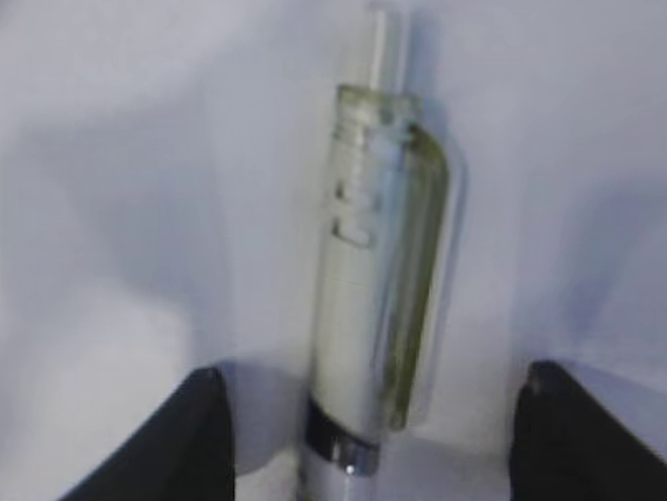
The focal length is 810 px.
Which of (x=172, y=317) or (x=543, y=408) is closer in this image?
(x=543, y=408)

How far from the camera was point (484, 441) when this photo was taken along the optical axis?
125mm

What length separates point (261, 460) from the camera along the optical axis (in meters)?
0.129

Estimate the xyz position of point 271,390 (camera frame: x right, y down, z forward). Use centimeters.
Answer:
(-0.9, 2.1, 12.5)

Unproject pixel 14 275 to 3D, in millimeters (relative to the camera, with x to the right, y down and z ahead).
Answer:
(-47, 4, 124)

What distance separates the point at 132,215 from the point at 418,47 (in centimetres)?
4.8

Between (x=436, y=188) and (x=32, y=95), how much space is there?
0.058m

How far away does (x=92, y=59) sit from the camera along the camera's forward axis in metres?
0.114

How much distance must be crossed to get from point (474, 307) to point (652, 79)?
0.040 m

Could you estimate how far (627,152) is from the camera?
0.362ft

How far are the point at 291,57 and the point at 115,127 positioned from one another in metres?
0.027

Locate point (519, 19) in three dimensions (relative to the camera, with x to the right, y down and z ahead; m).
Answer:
(0.025, -0.031, 0.107)

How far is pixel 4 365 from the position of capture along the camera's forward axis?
0.423ft

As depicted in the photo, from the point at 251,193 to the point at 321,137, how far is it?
1.3 cm

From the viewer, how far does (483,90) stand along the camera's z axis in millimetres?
110

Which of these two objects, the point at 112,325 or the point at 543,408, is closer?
the point at 543,408

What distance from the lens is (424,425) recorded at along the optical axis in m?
0.125

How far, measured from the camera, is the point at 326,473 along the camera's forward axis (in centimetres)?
11.8

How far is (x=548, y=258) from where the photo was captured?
0.380ft
